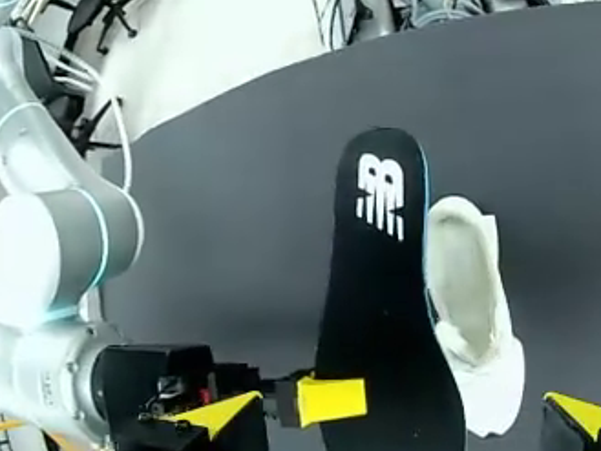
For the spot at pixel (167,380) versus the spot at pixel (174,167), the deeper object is the spot at pixel (174,167).
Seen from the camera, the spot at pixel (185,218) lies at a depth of 69.9 centimetres.
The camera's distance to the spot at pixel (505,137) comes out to 45.5 centimetres.
